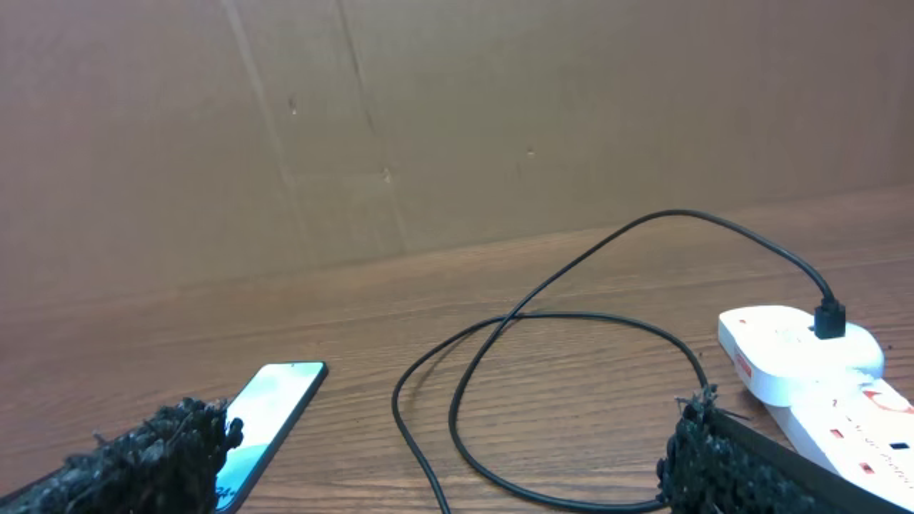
Is the gap between the fingertips and the phone at pixel (267, 406) smaller than 540 millimetres? True or false?
Answer:
True.
